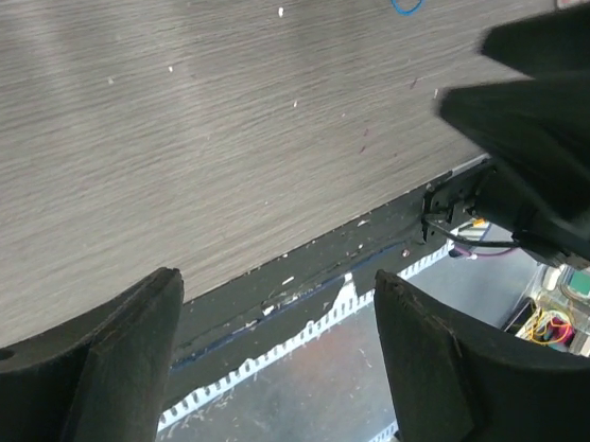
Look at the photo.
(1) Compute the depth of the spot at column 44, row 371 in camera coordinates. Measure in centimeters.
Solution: The camera is separated from the spot at column 44, row 371 by 6.1cm.
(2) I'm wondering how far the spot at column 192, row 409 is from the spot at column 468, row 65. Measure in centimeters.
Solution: The Euclidean distance from the spot at column 468, row 65 to the spot at column 192, row 409 measures 41.6cm.
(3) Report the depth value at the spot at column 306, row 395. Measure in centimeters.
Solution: The spot at column 306, row 395 sits 49.2cm from the camera.
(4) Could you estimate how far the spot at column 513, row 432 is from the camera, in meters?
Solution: The camera is separated from the spot at column 513, row 432 by 0.062m.
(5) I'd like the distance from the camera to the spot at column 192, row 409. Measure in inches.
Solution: The distance from the camera to the spot at column 192, row 409 is 15.1in.
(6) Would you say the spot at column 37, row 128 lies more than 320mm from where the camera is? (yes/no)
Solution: No
